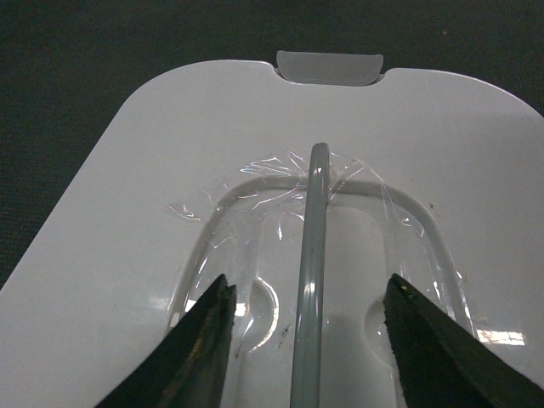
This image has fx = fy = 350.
[request] Which of these is closer to the viewer: the spot at pixel (x=235, y=110) or the raised grey handle @ (x=310, y=281)?
[reply] The raised grey handle @ (x=310, y=281)
[request] Which of these is closer to the viewer: the spot at pixel (x=408, y=325) or the spot at pixel (x=5, y=218)?
[reply] The spot at pixel (x=408, y=325)
[request] Which of these is closer to the viewer: the spot at pixel (x=74, y=189) or the spot at pixel (x=165, y=96)?
[reply] The spot at pixel (x=74, y=189)
[request] Which of these is closer to the viewer: the spot at pixel (x=360, y=380) or the spot at pixel (x=282, y=97)?
[reply] The spot at pixel (x=360, y=380)
[request] Calculate the distance from the raised grey handle @ (x=310, y=281) to the spot at pixel (x=5, y=218). Give it in cm.
[reply] 16.0 cm
